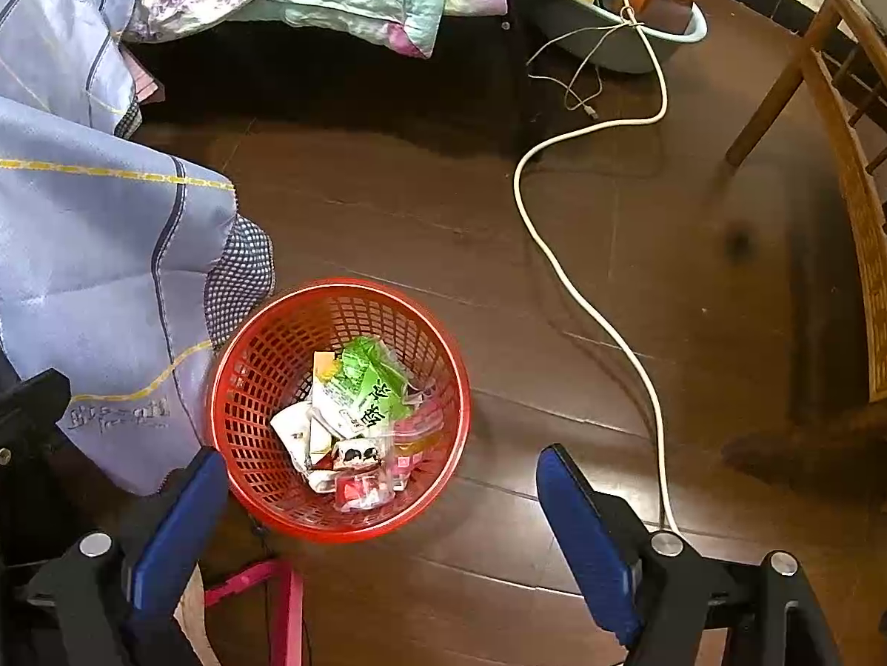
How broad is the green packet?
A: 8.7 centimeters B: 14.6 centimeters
A
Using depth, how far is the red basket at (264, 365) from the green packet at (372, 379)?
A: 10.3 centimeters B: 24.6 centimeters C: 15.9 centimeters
A
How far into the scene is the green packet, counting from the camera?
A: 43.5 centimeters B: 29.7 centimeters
A
